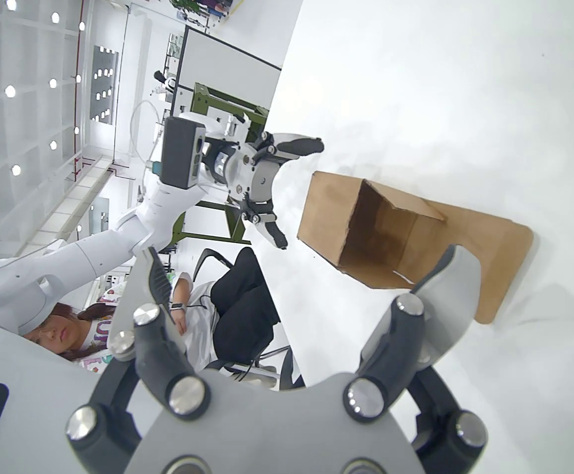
**Question:** From the camera's point of view, is the surface at x=159, y=216 or the carton at pixel x=326, y=214 farther away?
**Answer:** the surface at x=159, y=216

**Question:** Which one is more in the foreground, the table at pixel x=422, y=80 or the surface at x=127, y=24?
**Answer:** the table at pixel x=422, y=80

**Question:** distance from camera to the surface at x=235, y=121, in millimetres?
**Answer:** ~320 millimetres

**Question:** Is the surface at x=52, y=149 further back in the scene than the surface at x=438, y=61? Answer yes or no.
**Answer:** yes

**Question:** Based on this photo, what's the distance between the surface at x=438, y=61 and the table at pixel x=422, y=80, in millimetres?
**Answer:** ~20 millimetres

**Question:** Quick one: depth of the surface at x=271, y=70, in millimetres?
**Answer:** ~1404 millimetres

